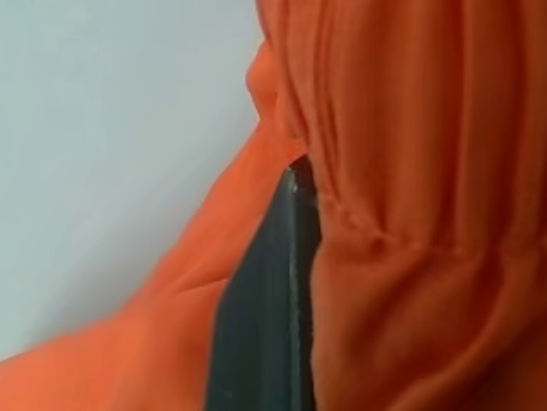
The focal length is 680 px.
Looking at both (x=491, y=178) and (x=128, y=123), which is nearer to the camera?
(x=491, y=178)

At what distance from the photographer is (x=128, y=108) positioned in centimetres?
27.6

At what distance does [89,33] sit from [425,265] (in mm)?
251

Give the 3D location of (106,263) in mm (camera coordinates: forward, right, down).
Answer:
(265, -64, 22)

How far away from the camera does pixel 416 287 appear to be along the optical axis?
0.068 m

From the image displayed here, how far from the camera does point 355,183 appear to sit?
7.0cm

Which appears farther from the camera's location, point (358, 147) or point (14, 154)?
point (14, 154)

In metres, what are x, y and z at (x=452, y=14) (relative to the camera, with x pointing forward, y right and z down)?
(0.069, 0.019, -0.020)

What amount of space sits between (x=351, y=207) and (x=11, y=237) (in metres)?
0.233

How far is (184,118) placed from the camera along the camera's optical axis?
10.61 inches

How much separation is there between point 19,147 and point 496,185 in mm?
248

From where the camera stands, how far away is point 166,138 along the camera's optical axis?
27.0 cm

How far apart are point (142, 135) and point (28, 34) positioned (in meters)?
0.075

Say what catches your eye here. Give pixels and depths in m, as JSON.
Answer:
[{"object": "gathered waistband", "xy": [472, 65], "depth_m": 0.069}]

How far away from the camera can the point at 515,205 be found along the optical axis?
0.071 meters

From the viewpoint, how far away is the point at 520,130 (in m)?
0.071

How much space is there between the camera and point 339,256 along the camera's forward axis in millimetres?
70
